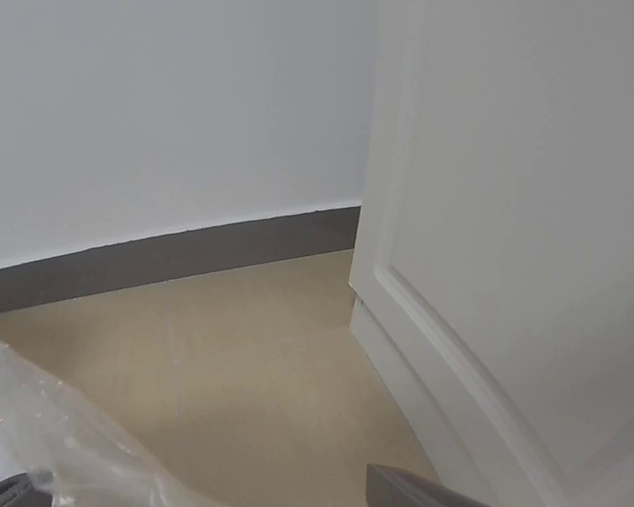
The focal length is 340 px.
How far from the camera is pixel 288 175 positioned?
58.0 centimetres

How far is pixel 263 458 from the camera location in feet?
1.069

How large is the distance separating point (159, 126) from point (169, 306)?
283 mm

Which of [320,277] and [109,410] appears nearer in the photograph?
[109,410]

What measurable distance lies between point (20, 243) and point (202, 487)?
477mm

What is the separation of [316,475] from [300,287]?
12.65 inches

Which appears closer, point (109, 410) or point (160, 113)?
point (109, 410)

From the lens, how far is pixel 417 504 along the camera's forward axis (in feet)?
0.237

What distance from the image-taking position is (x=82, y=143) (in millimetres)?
405

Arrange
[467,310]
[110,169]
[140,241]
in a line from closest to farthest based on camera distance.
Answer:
[467,310] → [110,169] → [140,241]

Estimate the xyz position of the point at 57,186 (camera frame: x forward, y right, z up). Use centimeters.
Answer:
(41.3, -37.7, 11.6)

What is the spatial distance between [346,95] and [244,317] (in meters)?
0.391

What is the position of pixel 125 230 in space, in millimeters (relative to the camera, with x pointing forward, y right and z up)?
(497, -305, 45)

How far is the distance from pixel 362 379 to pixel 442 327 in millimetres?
168

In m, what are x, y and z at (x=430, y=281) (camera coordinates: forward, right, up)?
(0.319, 0.104, -0.024)

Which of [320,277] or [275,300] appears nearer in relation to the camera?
[275,300]

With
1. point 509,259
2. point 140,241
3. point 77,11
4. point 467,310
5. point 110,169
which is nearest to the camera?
point 509,259

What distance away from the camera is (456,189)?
275 millimetres

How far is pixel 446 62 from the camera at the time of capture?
0.254 m

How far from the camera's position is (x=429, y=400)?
1.126 ft

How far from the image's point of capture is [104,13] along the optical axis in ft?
1.127

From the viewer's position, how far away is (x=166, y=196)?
0.504m

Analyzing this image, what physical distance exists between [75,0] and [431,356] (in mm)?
587
